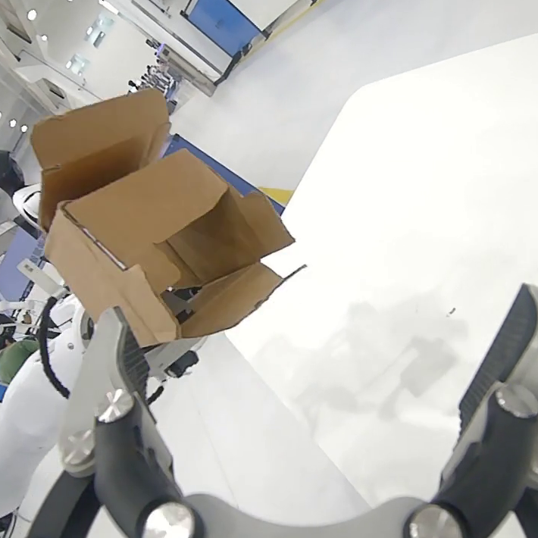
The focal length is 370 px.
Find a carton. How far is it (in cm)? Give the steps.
Location: (137, 226)
Endpoints: (70, 112), (231, 326)
Apparent size = √((231 - 70)² + (326 - 112)²) = 268 px
True size ≈ 13.1 cm
Depth = focal length · true size / apparent size = 370 · 13.1 / 268 = 18.1 cm
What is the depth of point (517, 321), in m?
0.09
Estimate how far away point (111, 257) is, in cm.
15.4
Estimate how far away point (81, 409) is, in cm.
8.5
